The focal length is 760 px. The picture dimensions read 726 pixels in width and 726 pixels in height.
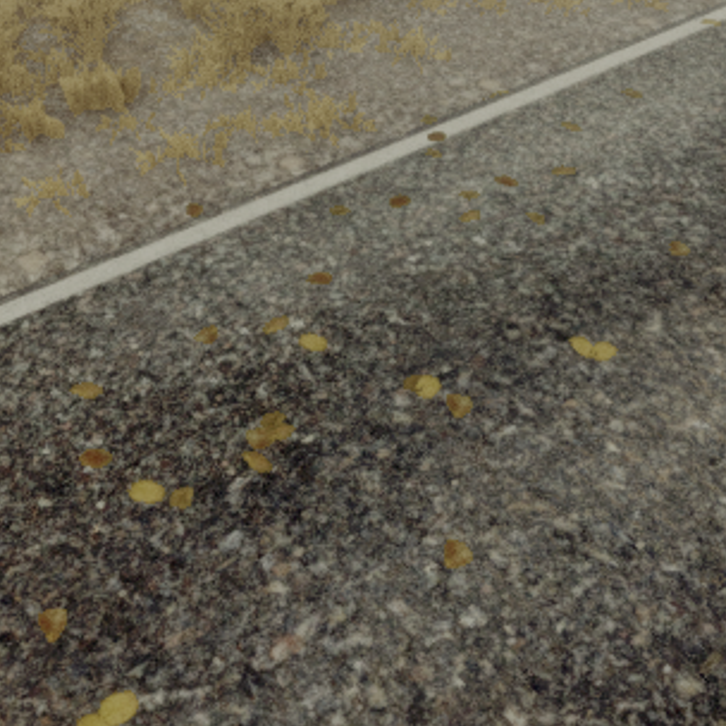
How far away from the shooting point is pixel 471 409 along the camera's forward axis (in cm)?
396

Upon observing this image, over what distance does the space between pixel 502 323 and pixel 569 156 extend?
5.96 ft

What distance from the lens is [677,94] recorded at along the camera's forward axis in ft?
20.6

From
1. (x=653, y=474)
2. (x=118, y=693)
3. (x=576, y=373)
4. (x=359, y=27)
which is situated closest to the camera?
(x=118, y=693)

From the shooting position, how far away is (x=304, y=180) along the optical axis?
17.0 ft

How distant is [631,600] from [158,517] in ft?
6.58

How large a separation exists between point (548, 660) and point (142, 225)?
134 inches

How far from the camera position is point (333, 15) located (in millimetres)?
7047

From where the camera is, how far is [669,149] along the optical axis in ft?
18.8

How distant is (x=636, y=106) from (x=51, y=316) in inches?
180

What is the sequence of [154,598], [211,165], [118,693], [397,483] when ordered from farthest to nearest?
[211,165]
[397,483]
[154,598]
[118,693]

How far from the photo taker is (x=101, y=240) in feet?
15.5

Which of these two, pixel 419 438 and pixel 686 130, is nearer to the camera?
pixel 419 438

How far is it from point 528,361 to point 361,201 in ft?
5.21

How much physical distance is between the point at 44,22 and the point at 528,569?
629cm

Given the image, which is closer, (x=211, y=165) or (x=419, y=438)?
(x=419, y=438)

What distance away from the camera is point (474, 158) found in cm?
548

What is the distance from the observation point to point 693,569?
3.55 meters

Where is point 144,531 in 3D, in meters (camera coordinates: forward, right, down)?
(3.28, -0.98, 0.74)

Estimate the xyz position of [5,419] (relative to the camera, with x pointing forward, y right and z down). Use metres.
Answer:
(3.58, -1.79, 0.28)

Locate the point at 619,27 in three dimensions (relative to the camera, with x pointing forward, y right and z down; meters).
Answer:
(7.28, 2.22, -3.04)

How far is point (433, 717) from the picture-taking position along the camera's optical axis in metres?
2.98

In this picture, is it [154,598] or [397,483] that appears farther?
[397,483]
